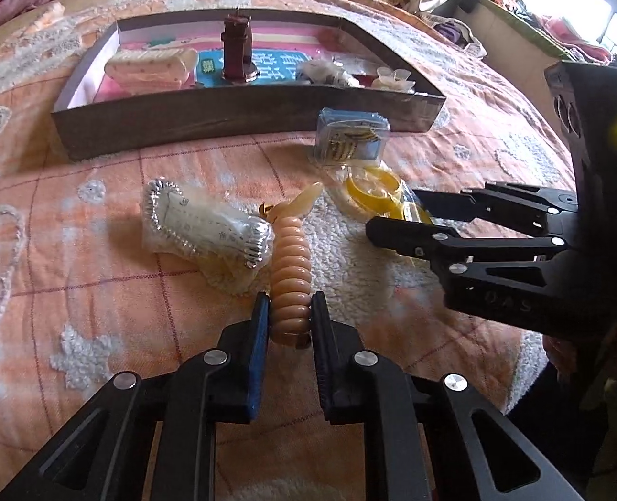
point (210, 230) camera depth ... 12.4 cm
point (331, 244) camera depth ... 15.8 cm
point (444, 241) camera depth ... 12.7 cm
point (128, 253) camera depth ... 12.5 cm
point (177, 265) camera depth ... 13.1 cm
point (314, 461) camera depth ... 10.5 cm
